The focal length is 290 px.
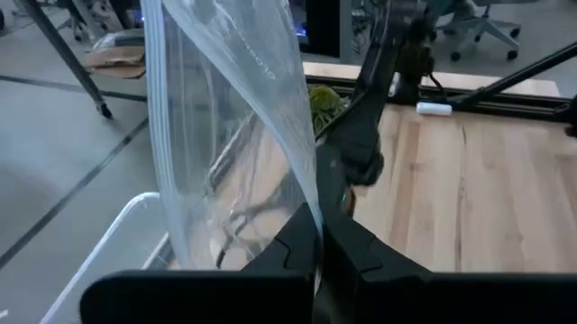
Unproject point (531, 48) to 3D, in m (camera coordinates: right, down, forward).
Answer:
(1.960, -0.948, 2.348)

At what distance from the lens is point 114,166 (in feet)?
6.51

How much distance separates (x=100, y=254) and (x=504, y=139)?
82.1 centimetres

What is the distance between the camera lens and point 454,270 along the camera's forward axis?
1.559 feet

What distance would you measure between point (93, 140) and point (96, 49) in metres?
0.73

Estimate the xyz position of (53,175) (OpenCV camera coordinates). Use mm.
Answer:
(-1640, 79, 1999)

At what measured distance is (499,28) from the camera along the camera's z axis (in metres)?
2.48

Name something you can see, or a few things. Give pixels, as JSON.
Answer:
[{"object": "clear plastic bag", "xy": [234, 117]}]

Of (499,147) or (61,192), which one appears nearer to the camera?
(499,147)

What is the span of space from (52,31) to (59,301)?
2159 mm

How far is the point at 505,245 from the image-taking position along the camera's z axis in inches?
19.38

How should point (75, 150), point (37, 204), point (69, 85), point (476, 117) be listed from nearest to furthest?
1. point (476, 117)
2. point (37, 204)
3. point (75, 150)
4. point (69, 85)

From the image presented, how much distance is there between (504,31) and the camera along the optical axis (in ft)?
8.25

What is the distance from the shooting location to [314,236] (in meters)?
0.08

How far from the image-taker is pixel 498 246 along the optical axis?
1.620ft

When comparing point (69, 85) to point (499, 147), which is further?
point (69, 85)

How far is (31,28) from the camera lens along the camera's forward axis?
4030 millimetres

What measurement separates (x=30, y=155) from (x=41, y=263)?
3.587 feet
